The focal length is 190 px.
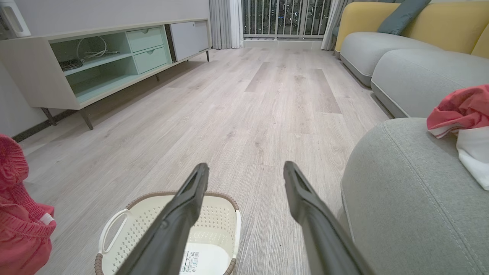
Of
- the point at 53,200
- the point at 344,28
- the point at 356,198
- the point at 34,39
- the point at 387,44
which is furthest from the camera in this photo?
the point at 344,28

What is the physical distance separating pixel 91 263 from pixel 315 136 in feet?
3.440

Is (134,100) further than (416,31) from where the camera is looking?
No

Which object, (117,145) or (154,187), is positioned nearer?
(154,187)

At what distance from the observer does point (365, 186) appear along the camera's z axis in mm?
431

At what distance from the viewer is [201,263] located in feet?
1.682

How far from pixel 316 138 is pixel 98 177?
106.3 centimetres

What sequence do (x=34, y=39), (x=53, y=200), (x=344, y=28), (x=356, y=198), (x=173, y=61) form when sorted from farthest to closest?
(x=344, y=28), (x=173, y=61), (x=34, y=39), (x=53, y=200), (x=356, y=198)

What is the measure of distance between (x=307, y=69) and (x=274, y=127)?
1.545 m

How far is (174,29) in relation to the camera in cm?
180.9

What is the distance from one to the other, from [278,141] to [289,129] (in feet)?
0.499

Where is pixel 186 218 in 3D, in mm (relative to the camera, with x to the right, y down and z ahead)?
(-25, 35, 82)

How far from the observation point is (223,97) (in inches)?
63.14

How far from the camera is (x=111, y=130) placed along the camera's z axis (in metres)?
1.174

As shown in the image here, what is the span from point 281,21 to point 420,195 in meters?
4.384

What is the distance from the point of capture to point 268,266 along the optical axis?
0.514 metres

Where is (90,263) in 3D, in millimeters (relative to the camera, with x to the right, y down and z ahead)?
(-441, 358, 527)

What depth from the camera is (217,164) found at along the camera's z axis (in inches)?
34.65

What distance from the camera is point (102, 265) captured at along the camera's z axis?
388 mm

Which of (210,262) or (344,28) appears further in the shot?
(344,28)

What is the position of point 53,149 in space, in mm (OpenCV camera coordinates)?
(-1053, 63, 1019)

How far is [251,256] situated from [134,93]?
1753mm

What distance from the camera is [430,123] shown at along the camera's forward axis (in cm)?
35.7
